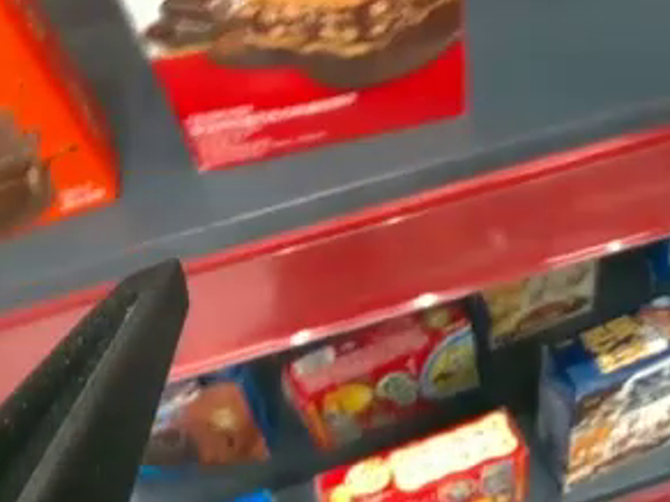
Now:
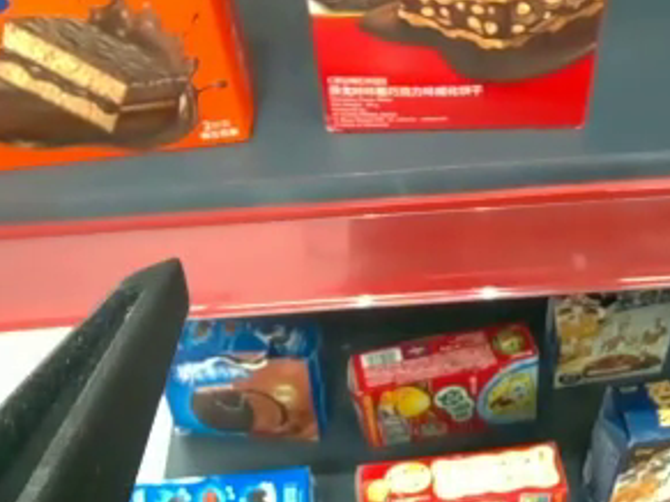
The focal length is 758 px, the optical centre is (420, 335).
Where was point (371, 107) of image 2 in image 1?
[242, 138]
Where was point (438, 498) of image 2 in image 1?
[401, 491]
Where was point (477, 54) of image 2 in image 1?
[341, 63]
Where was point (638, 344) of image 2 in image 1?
[564, 288]
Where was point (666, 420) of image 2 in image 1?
[607, 366]
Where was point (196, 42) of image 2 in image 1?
[31, 111]
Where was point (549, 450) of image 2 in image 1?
[500, 416]
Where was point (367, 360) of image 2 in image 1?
[300, 367]
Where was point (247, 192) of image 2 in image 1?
[128, 259]
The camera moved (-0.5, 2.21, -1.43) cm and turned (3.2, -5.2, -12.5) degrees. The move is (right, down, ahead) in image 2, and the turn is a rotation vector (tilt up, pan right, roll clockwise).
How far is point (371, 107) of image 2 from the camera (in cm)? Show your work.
Same point in image 1: (242, 138)
Lens distortion: small
With the camera's turn undone = (242, 138) rotated by (-3.2, 5.2, 12.5) degrees = (355, 159)
Disparity in y = 159 - 107 = 52 px
Pixels from centre = 159 - 335 = -176 px
Depth = (focal length * move down - pixels from centre * move ahead) / disparity = (758 * 2.21 - (-176) * (-1.43)) / 52 = (1675.18 - 251.68) / 52 = 1423.5 / 52 = 27.4 cm
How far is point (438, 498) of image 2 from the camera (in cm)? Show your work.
Same point in image 1: (401, 491)
Lens distortion: small
With the camera's turn undone = (401, 491) rotated by (-3.2, 5.2, 12.5) degrees = (431, 535)
Disparity in y = 535 - 498 = 37 px
Pixels from centre = 535 - 335 = 200 px
Depth = (focal length * move down - pixels from centre * move ahead) / disparity = (758 * 2.21 - 200 * (-1.43)) / 37 = (1675.18 - (-286)) / 37 = 1961.18 / 37 = 53.0 cm
